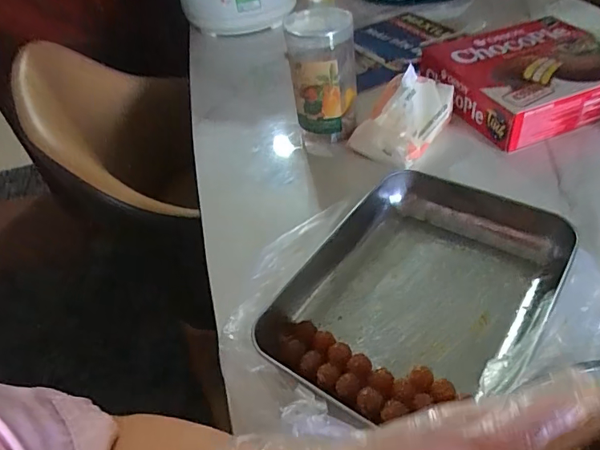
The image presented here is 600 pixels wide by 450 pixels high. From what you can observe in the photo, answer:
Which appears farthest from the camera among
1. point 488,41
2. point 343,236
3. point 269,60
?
point 269,60

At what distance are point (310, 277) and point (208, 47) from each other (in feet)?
2.547

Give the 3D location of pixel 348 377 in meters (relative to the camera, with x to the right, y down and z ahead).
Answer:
(0.039, 0.120, 0.362)

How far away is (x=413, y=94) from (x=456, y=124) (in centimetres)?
9.2

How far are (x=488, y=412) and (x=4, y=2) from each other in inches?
60.15

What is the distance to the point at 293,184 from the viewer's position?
0.660m

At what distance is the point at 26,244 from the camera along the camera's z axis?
1.894 metres

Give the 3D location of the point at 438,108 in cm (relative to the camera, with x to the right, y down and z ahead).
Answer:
(17.6, -14.8, 57.1)

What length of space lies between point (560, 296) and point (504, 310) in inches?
2.13

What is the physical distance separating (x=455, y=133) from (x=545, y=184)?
134mm

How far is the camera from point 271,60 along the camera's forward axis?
939 mm

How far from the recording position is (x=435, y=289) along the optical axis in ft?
1.407

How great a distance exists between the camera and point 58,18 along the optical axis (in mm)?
1274

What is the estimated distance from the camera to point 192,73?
1134mm

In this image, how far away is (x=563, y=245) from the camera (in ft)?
1.313

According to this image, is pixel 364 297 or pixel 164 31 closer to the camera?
pixel 364 297

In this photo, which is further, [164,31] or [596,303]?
[164,31]

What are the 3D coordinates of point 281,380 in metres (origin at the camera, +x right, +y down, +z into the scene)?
(-0.014, 0.118, 0.351)

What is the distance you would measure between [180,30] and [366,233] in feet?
2.858

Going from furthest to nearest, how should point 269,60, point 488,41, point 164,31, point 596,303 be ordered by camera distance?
1. point 164,31
2. point 269,60
3. point 488,41
4. point 596,303

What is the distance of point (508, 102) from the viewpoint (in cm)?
54.5

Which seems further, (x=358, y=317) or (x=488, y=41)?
(x=488, y=41)

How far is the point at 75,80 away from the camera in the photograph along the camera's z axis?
95.4cm
